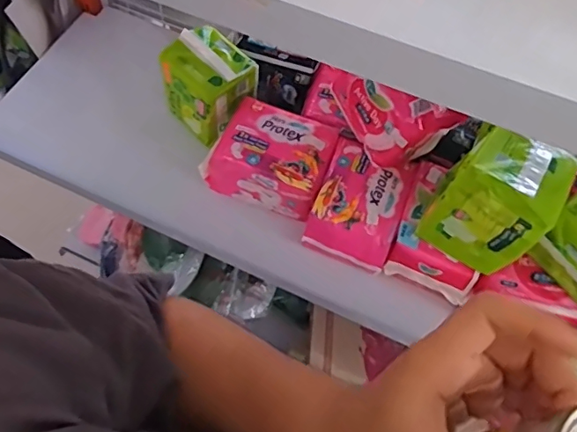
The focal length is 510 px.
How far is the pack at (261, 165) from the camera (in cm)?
62.4
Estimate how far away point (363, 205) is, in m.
0.558
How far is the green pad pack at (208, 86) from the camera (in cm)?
64.7
